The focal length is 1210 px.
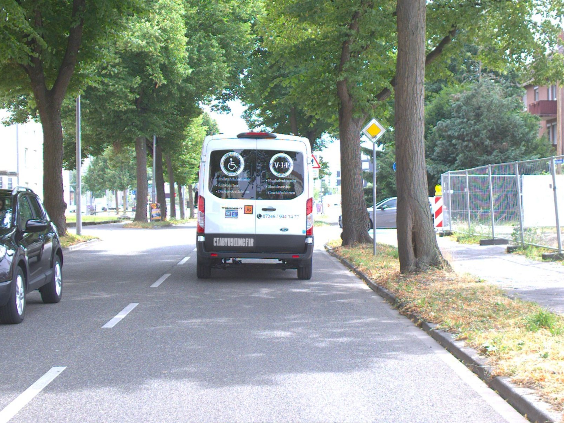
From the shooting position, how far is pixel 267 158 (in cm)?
1964

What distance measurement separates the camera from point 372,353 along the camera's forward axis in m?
11.5

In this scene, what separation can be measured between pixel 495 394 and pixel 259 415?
1.98 m

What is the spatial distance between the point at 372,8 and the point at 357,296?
11.9 metres

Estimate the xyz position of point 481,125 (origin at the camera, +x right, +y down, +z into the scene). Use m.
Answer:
(9.65, -4.13, 58.39)

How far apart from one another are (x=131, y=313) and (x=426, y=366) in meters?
5.48

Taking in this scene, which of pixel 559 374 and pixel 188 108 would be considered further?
pixel 188 108

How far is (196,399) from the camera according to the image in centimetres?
886

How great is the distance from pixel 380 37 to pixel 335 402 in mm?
22119

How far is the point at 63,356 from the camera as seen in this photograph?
11061mm

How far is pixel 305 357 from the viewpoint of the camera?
11155mm

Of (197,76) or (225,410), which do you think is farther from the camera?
(197,76)

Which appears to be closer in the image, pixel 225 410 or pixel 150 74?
pixel 225 410

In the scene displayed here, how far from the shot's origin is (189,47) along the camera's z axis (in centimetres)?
5532

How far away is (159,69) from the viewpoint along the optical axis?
54568 mm

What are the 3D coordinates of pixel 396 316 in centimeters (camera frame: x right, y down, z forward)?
(142, 129, 1501)

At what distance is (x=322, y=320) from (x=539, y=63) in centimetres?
1743

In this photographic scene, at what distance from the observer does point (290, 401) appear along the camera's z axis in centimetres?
879

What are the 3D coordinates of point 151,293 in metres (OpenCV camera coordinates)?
(-1.97, 1.23, 18.13)

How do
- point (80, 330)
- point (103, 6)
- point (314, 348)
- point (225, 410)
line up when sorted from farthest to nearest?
1. point (103, 6)
2. point (80, 330)
3. point (314, 348)
4. point (225, 410)

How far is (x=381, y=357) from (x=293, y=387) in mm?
1875

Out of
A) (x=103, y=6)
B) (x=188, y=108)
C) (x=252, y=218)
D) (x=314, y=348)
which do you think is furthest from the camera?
(x=188, y=108)

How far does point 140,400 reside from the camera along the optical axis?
8.72 m
